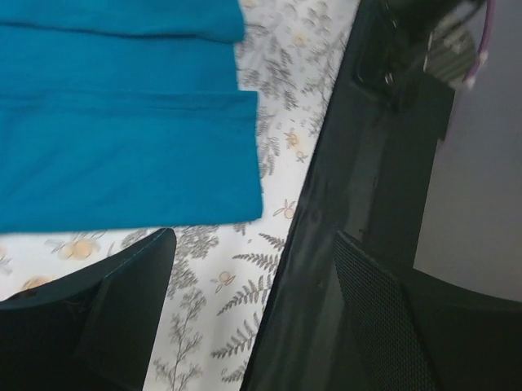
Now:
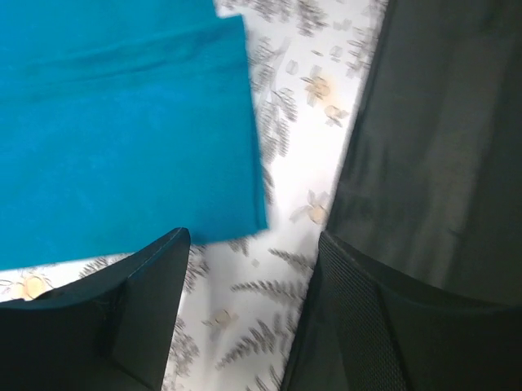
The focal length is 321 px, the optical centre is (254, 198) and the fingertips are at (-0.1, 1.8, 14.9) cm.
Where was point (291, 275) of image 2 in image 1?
[272, 251]
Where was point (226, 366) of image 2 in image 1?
[224, 313]
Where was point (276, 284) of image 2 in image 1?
[262, 256]
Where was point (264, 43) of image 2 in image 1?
[264, 109]
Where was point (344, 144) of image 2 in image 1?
[305, 173]
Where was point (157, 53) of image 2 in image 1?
[204, 102]
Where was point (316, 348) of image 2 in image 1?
[283, 300]
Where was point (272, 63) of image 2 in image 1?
[268, 121]
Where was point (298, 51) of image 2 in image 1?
[283, 117]
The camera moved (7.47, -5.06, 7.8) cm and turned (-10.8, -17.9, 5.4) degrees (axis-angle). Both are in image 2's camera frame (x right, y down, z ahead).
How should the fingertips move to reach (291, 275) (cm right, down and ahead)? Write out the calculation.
In image 1: (272, 251)
Lens distortion: small
Without the rotation = (272, 251) rotated by (10.8, 17.9, -5.4) degrees = (380, 184)
Disparity in y = 184 - 275 = -91 px
Pixels from centre = 184 - 198 = -14 px
Depth = (focal length × move down - pixels from centre × move ahead) / disparity = (321 × (-5.06) - (-14) × 7.8) / (-91) = (-1624.26 - (-109.2)) / (-91) = -1515.06 / (-91) = 16.6 cm
Right of the camera = (x - centre x) × depth / focal length = (291 - 254) × 16.6 / 321 = 1.9 cm
Down from the camera = (y - centre y) × depth / focal length = (275 - 198) × 16.6 / 321 = 4.0 cm
From the fingertips = (right, down, depth) - fingertips = (1.9, 4.0, 16.6) - (-0.1, 1.8, 14.9) = (2.0, 2.2, 1.7) cm
Would closing now pinch that exact spot? no
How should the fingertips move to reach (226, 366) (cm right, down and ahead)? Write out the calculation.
In image 1: (224, 313)
Lens distortion: small
Without the rotation = (224, 313) rotated by (10.8, 17.9, -5.4) degrees = (333, 247)
Disparity in y = 247 - 366 = -119 px
Pixels from centre = 247 - 198 = 49 px
Depth = (focal length × move down - pixels from centre × move ahead) / disparity = (321 × (-5.06) - 49 × 7.8) / (-119) = (-1624.26 - 382.2) / (-119) = -2006.46 / (-119) = 16.9 cm
Right of the camera = (x - centre x) × depth / focal length = (226 - 254) × 16.9 / 321 = -1.5 cm
Down from the camera = (y - centre y) × depth / focal length = (366 - 198) × 16.9 / 321 = 8.8 cm
From the fingertips = (right, down, depth) - fingertips = (-1.5, 8.8, 16.9) - (-0.1, 1.8, 14.9) = (-1.4, 7.0, 2.0) cm
Would closing now pinch that exact spot? no
